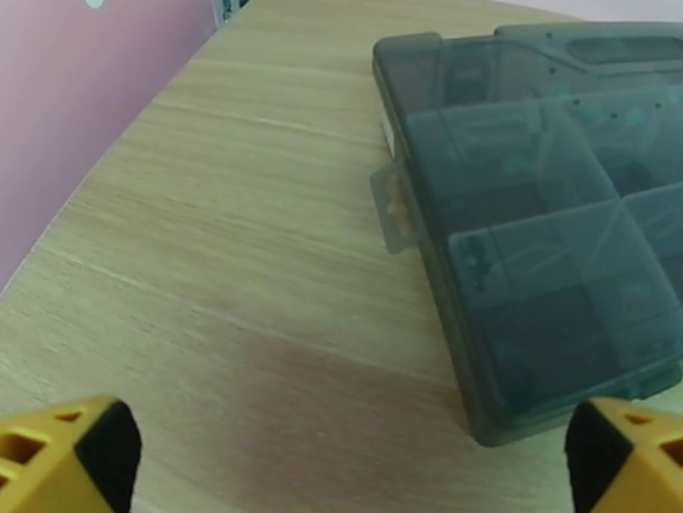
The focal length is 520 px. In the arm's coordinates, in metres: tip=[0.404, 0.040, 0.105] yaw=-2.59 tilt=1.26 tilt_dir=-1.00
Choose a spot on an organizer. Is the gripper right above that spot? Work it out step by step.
Organizer: at (616, 187)
Spot straight below the gripper: (367, 504)
Gap right in the image ≈ 0.104 m
Gap up in the image ≈ 0.100 m
Image right, in the arm's axes = (cos(yaw), sin(yaw)) = (cos(-2.59), sin(-2.59)) = (-0.852, -0.524)
Image up, in the arm's axes = (-sin(yaw), cos(yaw)) = (0.524, -0.852)
Move = gap right × image right + gap up × image up = 0.104 × (-0.852, -0.524) + 0.100 × (0.524, -0.852) = (-0.036, -0.140) m
Goal = tip + move = (0.404, 0.040) + (-0.036, -0.140) = (0.368, -0.100) m
Length of the move = √((-0.036)² + (-0.140)²) = 0.145 m
Lined up (within 0.02 m)? 0.145 ≥ 0.02, so no
